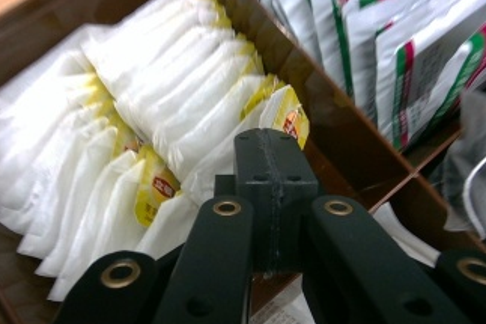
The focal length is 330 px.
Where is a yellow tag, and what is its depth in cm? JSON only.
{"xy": [158, 189], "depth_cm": 12.9}
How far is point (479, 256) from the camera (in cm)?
6.2
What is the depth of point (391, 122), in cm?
14.1
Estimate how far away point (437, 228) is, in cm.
11.0
